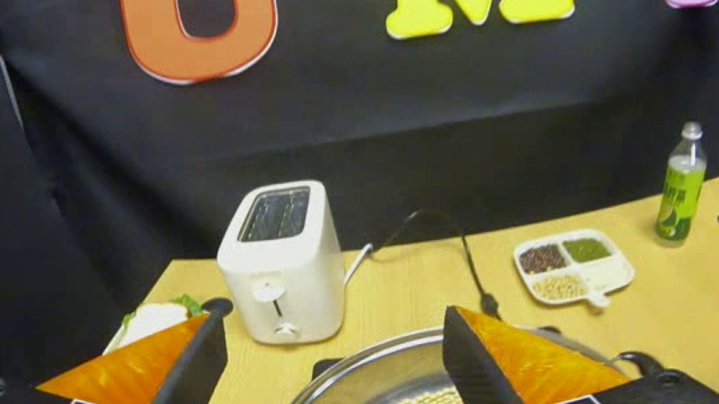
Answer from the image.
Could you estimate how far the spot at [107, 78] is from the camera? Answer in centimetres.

Looks like 61 cm.

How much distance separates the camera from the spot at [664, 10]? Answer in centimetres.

It's about 56 cm away.

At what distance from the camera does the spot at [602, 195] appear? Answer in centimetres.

Around 78 cm.

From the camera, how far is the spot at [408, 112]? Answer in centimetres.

Roughly 68 cm from the viewpoint.

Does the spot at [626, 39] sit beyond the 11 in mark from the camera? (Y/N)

Y

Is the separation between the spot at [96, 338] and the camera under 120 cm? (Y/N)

Y

